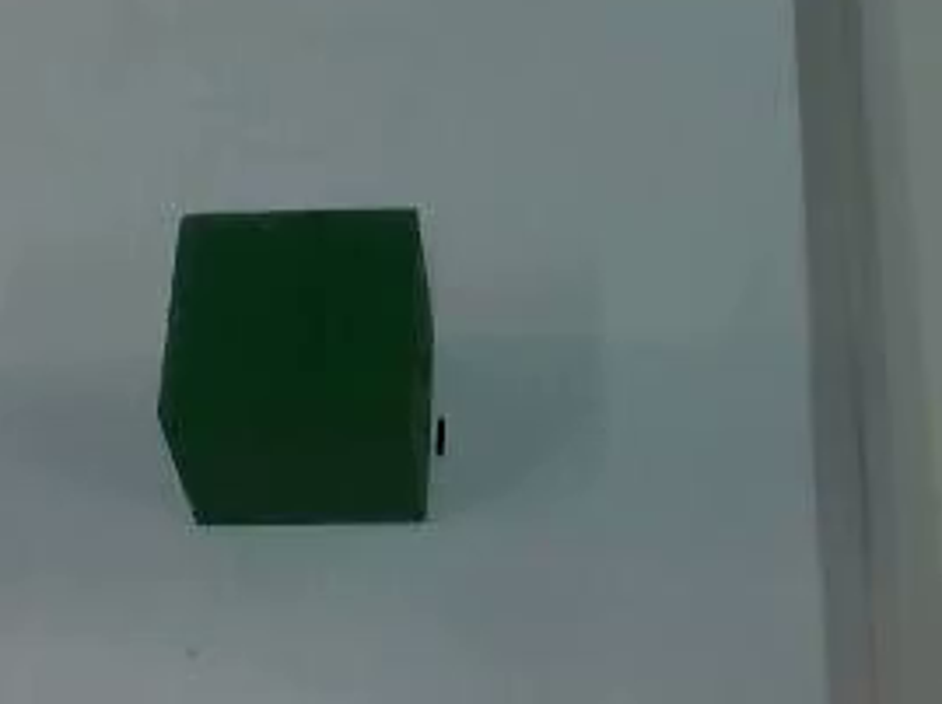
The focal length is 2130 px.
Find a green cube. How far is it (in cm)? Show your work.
Location: (299, 362)
Edge pixels: (293, 211), (302, 522)
Apparent size = √((302 − 293)² + (522 − 211)²) = 311 px
Physical size ≈ 6.6 cm
Depth = focal length × physical size ÷ apparent size = 2130 × 6.6 ÷ 311 = 45.2 cm
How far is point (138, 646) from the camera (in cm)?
43.8
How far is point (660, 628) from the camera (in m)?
0.433
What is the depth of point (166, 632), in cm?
44.0
